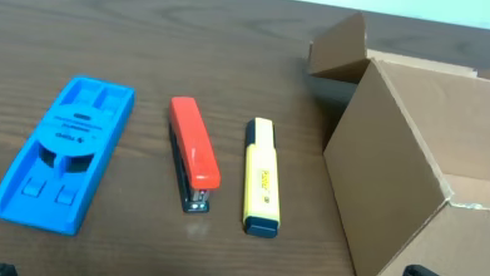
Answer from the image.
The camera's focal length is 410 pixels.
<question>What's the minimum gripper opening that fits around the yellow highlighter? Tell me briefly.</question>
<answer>Probably around 2.5 cm.</answer>
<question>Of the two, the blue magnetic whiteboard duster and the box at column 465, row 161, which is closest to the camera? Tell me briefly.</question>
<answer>The closer one is the blue magnetic whiteboard duster.</answer>
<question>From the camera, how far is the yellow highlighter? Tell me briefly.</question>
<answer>Approximately 29.6 cm.</answer>
